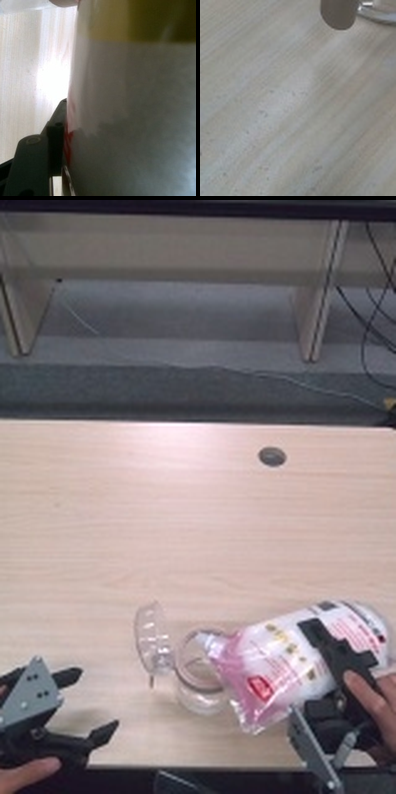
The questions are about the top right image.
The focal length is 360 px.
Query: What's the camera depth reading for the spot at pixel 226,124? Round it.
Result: 16 cm
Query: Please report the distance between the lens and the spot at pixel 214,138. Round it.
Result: 16 cm
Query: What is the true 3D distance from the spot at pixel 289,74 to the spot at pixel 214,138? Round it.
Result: 5 cm
